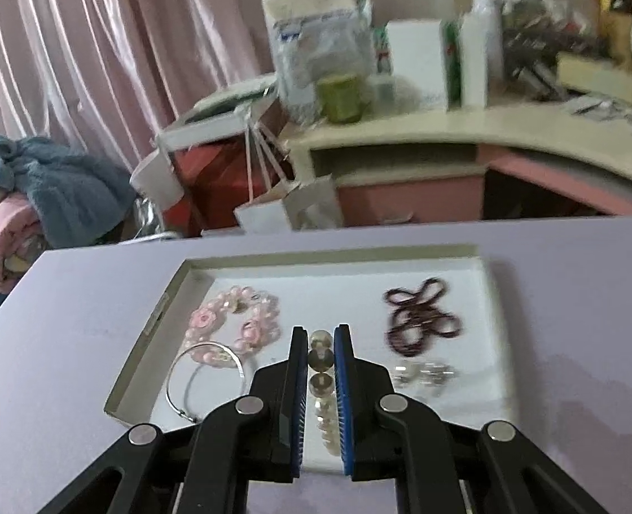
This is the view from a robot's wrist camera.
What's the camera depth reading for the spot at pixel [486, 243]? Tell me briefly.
Around 318 mm.

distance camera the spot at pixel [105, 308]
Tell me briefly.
Its depth is about 377 mm.

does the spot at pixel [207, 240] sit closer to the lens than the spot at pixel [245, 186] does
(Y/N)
Y.

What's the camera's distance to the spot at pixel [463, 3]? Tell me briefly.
It's about 698 mm away.

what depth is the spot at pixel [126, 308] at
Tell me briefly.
Roughly 366 mm.

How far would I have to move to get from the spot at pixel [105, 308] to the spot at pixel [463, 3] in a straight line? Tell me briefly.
approx 1055 mm

